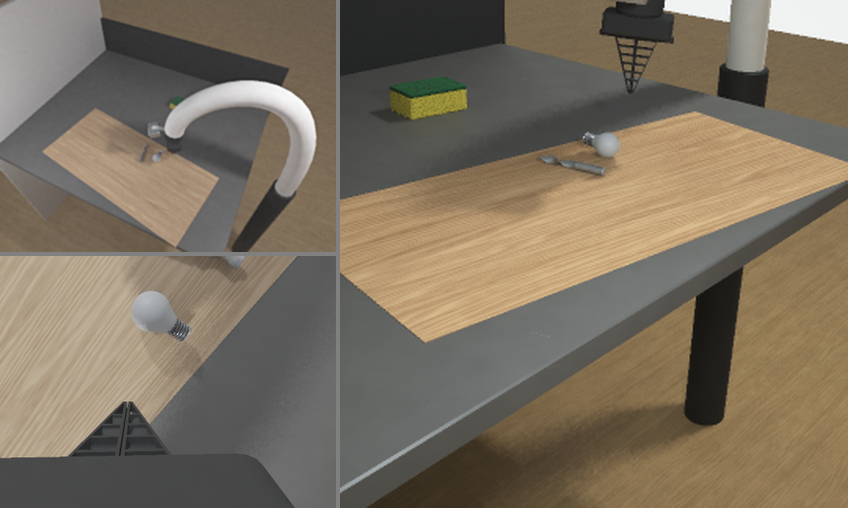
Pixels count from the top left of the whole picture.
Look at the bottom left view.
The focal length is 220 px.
Tell me the distance from the viewpoint to the bulb at column 158, row 315. [m] Format: JSON

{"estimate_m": 0.17}

Tell me the distance from the viewpoint to the spot at column 35, row 271. [m] Format: JSON

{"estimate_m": 0.17}

Tell me the distance from the viewpoint to the spot at column 168, row 330. [m] Format: JSON

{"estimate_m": 0.19}

Tell me the distance from the viewpoint to the spot at column 284, row 317. [m] Format: JSON

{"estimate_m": 0.22}

Tell me the distance from the viewpoint to the spot at column 226, row 377. [m] Format: JSON

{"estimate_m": 0.24}

